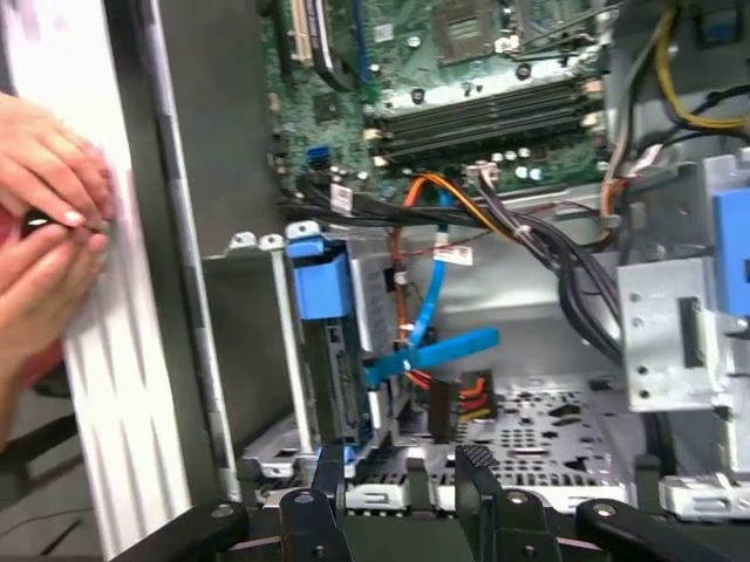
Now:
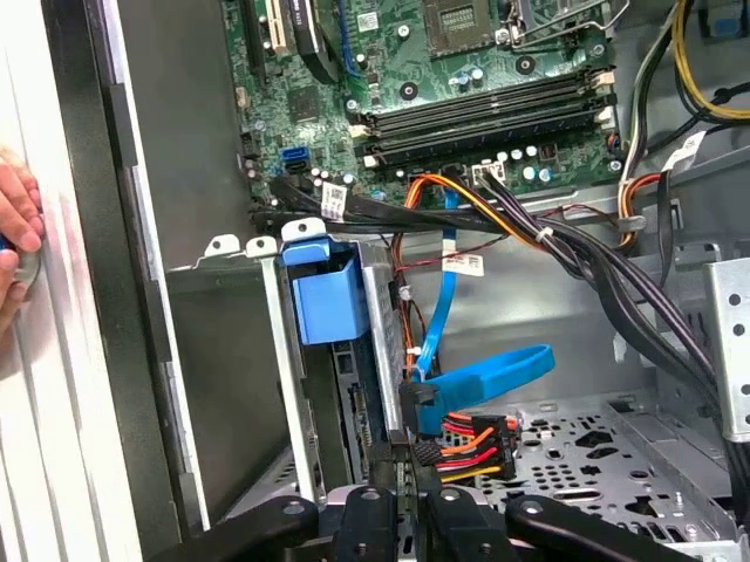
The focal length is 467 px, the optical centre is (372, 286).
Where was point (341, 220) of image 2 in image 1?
[349, 215]
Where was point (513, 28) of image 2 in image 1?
[513, 38]
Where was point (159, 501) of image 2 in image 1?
[195, 430]
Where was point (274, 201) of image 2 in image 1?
[299, 194]
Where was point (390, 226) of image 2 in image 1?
[390, 221]
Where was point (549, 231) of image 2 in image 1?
[525, 228]
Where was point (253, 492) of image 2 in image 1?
[268, 433]
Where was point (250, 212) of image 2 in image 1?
[278, 204]
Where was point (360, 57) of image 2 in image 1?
[374, 67]
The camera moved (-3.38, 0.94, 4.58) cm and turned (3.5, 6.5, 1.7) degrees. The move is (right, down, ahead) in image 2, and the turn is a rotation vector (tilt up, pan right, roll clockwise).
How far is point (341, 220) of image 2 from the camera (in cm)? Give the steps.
Match in image 1: (349, 215)
Lens distortion: small
With the camera's turn undone = (349, 215) rotated by (-3.5, -6.5, -1.7) degrees = (294, 245)
Shift in x = 294 - 341 = -47 px
Pixels from centre = 294 - 372 = -78 px
Depth = (focal length * move right - pixels from centre * move ahead) / shift = (467 * (-3.38) - (-78) * 4.58) / (-47) = (-1578.46 - (-357.24)) / (-47) = -1221.22 / (-47) = 26.0 cm
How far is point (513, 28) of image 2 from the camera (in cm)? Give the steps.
Match in image 1: (513, 38)
Lens distortion: small
With the camera's turn undone = (513, 38) rotated by (-3.5, -6.5, -1.7) degrees = (447, 76)
Shift in x = 447 - 513 = -66 px
Pixels from centre = 447 - 372 = 75 px
Depth = (focal length * move right - pixels from centre * move ahead) / shift = (467 * (-3.38) - 75 * 4.58) / (-66) = (-1578.46 - 343.5) / (-66) = -1921.96 / (-66) = 29.1 cm
